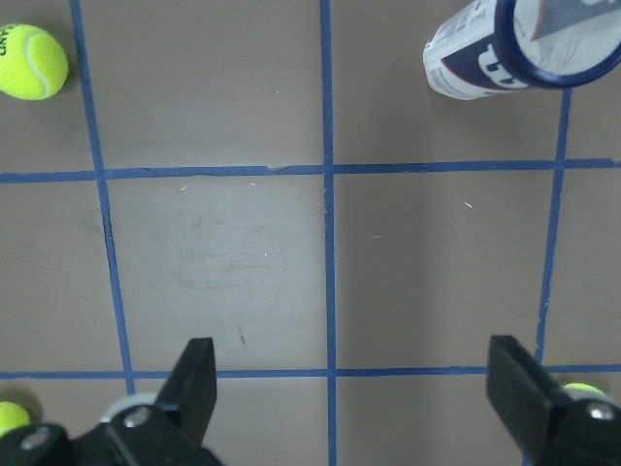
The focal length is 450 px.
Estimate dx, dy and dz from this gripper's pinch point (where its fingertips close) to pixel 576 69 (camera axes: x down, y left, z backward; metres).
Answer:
(-0.127, -0.130, -0.088)

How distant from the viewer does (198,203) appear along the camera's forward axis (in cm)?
48.2

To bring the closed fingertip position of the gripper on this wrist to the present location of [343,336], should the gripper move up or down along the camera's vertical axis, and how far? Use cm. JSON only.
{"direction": "down", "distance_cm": 8.2}

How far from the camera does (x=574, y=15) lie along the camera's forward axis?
0.814ft

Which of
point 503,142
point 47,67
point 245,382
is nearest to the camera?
point 47,67

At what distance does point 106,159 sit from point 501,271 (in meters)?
0.438

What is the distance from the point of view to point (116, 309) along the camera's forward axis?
51.2 centimetres

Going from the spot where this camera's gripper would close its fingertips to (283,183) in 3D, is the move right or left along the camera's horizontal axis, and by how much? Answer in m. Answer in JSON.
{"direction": "left", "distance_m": 0.048}

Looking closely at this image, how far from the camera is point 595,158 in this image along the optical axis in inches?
18.47

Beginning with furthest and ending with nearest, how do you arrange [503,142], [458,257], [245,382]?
[245,382], [458,257], [503,142]

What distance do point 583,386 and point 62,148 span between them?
61.6 cm

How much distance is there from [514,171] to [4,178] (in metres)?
0.535

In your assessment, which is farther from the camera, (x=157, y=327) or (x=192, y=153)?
(x=157, y=327)

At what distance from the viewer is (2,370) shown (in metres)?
0.532

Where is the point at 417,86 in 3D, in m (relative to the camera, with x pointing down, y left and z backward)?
(-0.144, -0.099, -0.452)

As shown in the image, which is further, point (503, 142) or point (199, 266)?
point (199, 266)

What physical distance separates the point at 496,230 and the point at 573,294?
0.392 feet

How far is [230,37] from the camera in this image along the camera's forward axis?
44.1 centimetres

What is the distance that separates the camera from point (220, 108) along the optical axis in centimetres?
45.8

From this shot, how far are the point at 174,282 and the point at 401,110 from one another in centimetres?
30.5

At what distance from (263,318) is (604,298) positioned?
1.257ft

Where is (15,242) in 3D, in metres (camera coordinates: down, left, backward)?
(0.012, 0.330, -0.493)

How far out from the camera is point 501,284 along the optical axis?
1.651ft

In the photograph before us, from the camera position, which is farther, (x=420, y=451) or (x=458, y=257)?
(x=420, y=451)

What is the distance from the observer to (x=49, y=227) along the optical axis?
48.9 cm

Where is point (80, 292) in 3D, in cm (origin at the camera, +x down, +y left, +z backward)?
(6.9, 26.7, -50.8)

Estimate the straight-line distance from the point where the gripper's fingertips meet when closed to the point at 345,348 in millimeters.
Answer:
377
